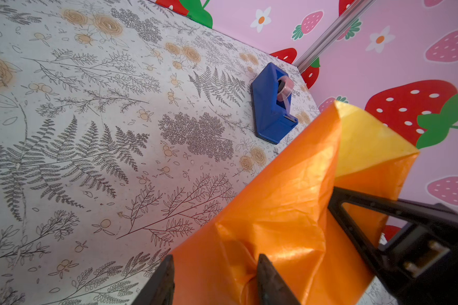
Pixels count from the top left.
- Which sideways move, left or right, gets the gripper away from the blue tape dispenser?
- left
- Say the robot moves its gripper 60cm forward in the direction it's pointing. Would the fingertips end up past where they'd be level with the blue tape dispenser?
- yes
